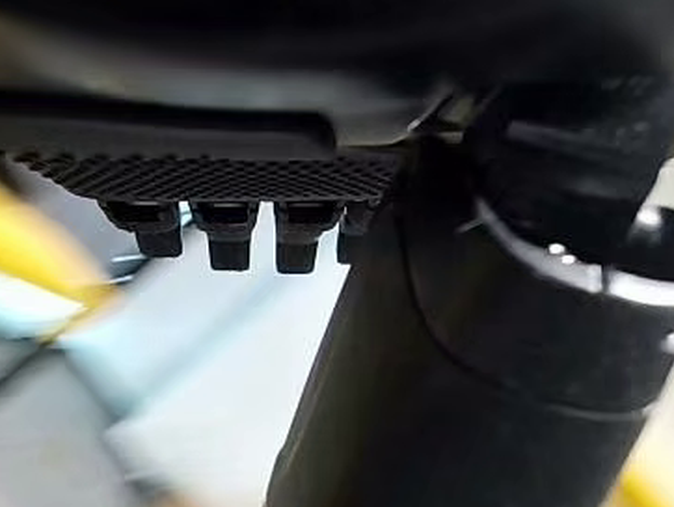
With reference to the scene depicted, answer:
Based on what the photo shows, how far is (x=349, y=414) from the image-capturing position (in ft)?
0.209

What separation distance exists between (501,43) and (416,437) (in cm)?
3.9

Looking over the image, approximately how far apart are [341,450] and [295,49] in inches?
1.69

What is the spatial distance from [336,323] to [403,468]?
0.060 feet

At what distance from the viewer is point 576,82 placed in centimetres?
5.5

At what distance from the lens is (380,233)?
62 mm

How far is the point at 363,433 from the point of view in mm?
62

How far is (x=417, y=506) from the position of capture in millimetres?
62

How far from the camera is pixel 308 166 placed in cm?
7.4

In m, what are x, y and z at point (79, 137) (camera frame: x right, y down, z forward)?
(-0.028, -0.013, 0.060)

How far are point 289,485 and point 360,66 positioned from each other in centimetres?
5.1

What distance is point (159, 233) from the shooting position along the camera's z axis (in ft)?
0.420

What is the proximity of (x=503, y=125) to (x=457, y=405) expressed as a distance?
0.091 feet

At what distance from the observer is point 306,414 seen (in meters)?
0.071

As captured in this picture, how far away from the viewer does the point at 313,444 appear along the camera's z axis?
0.068m

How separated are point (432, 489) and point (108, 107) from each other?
0.175 feet

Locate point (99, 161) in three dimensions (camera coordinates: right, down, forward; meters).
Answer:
(-0.031, -0.012, 0.072)

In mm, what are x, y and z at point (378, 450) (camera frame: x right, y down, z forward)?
(5, 22, 62)
